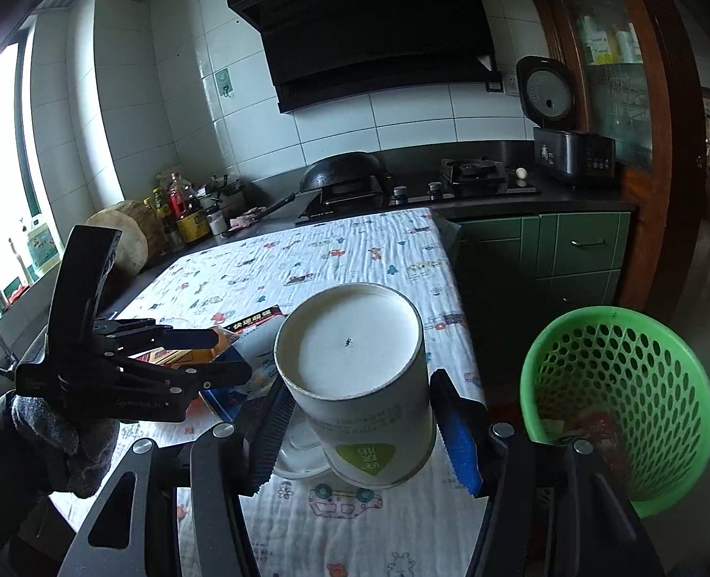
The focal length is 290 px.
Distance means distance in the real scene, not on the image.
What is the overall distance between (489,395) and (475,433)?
1.116m

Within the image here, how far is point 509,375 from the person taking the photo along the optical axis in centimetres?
99.2

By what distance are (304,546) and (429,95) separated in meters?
1.307

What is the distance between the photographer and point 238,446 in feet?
0.219

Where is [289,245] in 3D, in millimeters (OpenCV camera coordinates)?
(-146, -95, 631)

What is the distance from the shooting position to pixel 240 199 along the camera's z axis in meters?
1.128

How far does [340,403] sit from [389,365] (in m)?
0.019

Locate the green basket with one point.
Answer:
(617,405)

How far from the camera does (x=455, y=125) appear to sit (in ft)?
3.329

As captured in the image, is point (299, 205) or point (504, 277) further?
point (299, 205)

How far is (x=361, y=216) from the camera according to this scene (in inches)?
27.51

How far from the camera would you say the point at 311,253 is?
0.563 metres

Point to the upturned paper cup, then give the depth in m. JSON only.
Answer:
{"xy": [357, 382], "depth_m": 0.083}

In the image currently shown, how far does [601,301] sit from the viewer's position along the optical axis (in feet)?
2.514

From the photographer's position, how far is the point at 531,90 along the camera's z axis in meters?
0.756

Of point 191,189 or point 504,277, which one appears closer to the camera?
point 504,277

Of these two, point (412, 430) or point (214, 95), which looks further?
point (214, 95)

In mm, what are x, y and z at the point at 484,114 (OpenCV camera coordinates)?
(529, -732, 963)
